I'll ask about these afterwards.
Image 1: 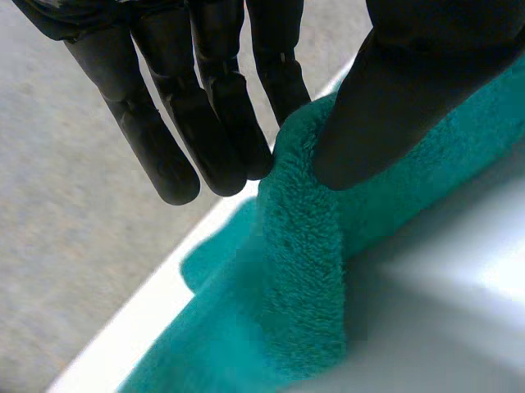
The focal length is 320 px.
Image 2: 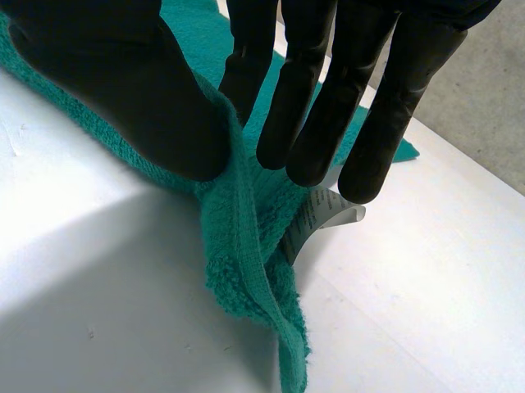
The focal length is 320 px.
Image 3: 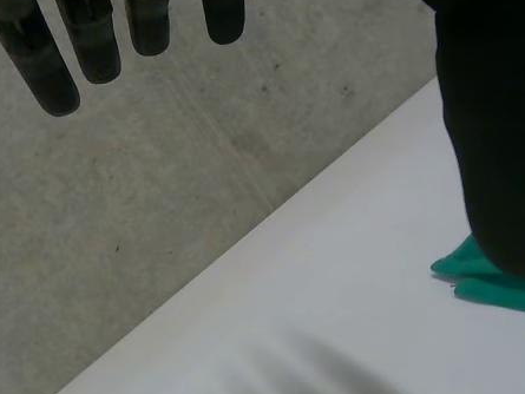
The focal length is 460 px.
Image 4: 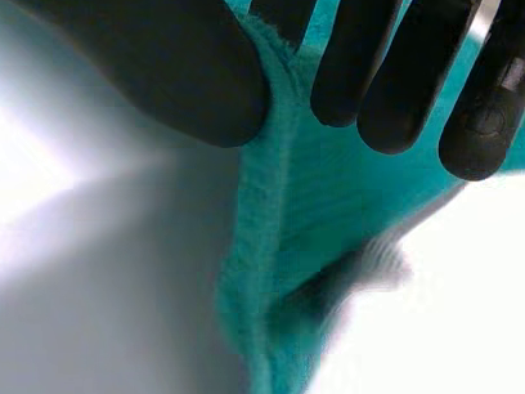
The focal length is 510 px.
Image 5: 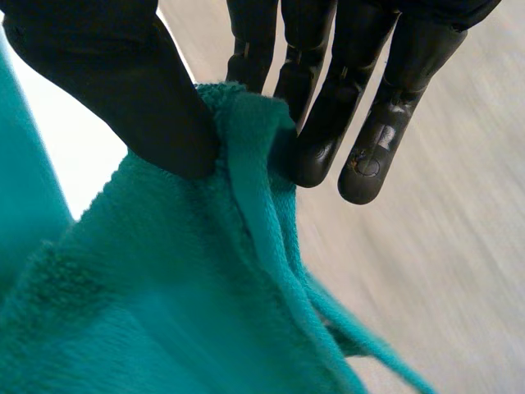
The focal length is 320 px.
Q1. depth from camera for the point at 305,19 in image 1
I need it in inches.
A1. Somewhere near 31.1 inches.

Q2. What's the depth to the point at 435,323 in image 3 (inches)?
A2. The point at 435,323 in image 3 sits about 11.7 inches away.

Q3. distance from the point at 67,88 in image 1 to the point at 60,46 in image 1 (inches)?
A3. Roughly 3.1 inches in a straight line.

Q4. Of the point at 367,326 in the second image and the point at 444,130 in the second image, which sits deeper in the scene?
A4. The point at 444,130 in the second image sits farther back.

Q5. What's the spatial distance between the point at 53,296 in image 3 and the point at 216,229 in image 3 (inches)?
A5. roughly 9.3 inches

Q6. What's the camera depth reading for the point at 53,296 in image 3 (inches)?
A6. Its depth is about 23.1 inches.

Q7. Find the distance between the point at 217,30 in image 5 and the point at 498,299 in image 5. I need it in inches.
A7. About 27.5 inches.

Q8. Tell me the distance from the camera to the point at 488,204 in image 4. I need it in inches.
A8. About 13.8 inches.

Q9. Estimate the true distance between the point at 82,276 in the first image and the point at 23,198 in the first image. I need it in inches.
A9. It comes to 7.1 inches.

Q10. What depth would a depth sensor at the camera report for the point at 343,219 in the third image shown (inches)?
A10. About 19.8 inches.

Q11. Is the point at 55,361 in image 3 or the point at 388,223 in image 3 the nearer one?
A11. The closer one is the point at 388,223 in image 3.

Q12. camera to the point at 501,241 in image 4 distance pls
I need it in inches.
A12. Depth: 13.0 inches.

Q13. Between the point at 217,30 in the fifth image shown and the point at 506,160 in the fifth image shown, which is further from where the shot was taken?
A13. That would be the point at 217,30 in the fifth image shown.

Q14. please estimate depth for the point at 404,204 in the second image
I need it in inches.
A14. It's 13.0 inches away.

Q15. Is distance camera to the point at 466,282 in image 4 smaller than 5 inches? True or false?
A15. false

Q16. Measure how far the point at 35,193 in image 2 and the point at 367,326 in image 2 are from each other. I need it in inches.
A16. Roughly 8.2 inches in a straight line.

